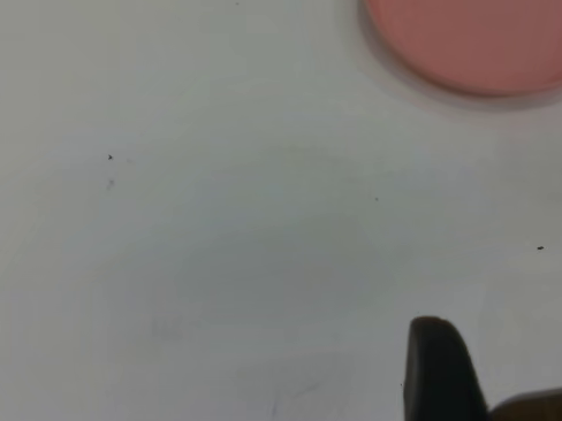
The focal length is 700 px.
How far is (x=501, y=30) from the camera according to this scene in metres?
0.466

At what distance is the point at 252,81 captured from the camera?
1.495 feet

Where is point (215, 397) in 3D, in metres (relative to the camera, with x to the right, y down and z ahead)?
(-0.033, 0.096, 0.364)

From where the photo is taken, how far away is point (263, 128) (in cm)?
43.9

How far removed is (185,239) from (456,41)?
0.220 metres

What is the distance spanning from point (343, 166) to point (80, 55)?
0.624 feet

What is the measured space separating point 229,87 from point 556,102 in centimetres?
20.8

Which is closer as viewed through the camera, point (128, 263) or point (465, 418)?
point (465, 418)

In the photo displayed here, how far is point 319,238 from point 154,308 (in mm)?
100

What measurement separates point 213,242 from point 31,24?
0.207 meters

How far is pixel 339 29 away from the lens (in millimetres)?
476

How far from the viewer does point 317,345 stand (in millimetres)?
376

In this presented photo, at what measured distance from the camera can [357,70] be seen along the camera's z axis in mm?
460

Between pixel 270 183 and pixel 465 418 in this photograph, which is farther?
pixel 270 183

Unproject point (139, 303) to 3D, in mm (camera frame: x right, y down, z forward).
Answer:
(-77, 51, 388)

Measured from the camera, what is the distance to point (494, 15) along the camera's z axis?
1.549 feet

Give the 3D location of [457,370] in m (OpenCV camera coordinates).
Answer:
(0.026, 0.024, 0.105)

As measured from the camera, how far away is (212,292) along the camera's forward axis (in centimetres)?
39.0

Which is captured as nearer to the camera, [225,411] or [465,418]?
[465,418]

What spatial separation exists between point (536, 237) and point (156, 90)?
249mm

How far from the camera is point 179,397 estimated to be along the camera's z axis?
36.5cm
